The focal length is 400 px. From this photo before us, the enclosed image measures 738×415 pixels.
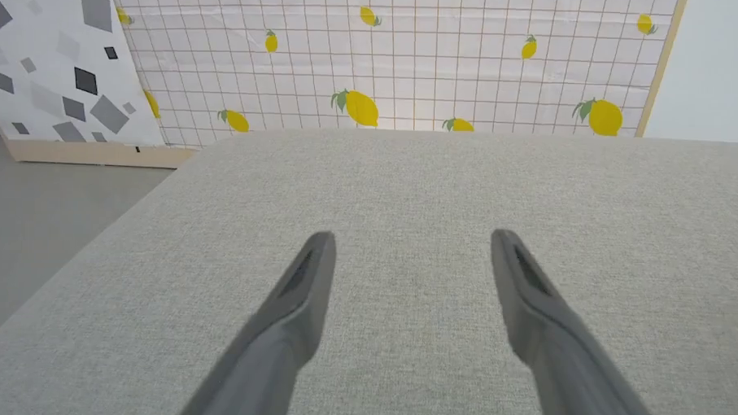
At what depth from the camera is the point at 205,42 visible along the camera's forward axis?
0.983m

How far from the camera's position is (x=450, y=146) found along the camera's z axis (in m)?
0.443

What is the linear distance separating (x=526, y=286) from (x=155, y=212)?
37.8 centimetres

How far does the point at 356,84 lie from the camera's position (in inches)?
38.39

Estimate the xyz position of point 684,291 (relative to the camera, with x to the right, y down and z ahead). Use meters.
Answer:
(0.203, 0.054, 0.237)

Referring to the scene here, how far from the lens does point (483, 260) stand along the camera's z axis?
0.916 ft

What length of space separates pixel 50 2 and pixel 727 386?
54.45 inches

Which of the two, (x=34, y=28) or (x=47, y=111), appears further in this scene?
(x=47, y=111)

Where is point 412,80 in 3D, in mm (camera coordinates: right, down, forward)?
(105, -303, 946)

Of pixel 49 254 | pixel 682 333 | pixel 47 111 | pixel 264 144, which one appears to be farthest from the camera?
pixel 47 111

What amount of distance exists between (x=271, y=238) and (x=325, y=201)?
61 millimetres

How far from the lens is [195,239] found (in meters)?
0.336

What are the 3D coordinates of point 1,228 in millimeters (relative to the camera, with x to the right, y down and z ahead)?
(-942, 53, 1045)

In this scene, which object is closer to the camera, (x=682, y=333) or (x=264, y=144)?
(x=682, y=333)

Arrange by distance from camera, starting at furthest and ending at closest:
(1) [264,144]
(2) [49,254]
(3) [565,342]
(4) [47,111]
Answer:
(4) [47,111] → (2) [49,254] → (1) [264,144] → (3) [565,342]

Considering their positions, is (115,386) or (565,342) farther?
(115,386)

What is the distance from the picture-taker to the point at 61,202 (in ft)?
3.697

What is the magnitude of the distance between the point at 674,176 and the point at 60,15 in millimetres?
1309

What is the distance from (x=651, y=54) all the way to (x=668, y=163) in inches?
24.01

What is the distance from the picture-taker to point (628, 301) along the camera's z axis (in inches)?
9.30

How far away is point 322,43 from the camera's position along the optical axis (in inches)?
36.80

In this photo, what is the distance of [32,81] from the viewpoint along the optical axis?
3.697 ft

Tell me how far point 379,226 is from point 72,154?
1319 mm
